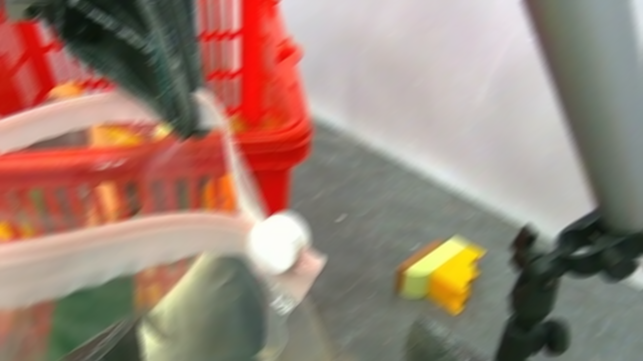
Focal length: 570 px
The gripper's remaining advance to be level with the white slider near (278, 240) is 29 mm.
